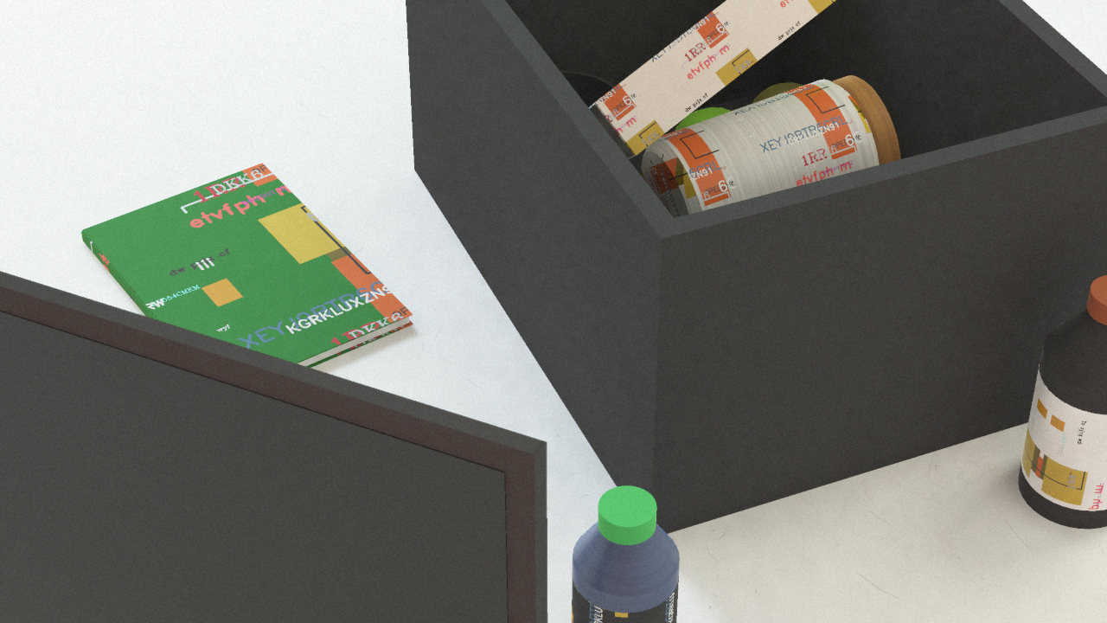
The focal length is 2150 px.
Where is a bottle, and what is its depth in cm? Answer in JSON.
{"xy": [625, 563], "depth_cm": 109.9}
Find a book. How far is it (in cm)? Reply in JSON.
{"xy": [247, 270], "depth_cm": 143.2}
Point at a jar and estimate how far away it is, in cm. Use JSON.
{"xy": [771, 146], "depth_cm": 126.0}
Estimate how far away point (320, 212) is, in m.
1.497
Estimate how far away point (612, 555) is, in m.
1.100
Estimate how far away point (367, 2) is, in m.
1.713
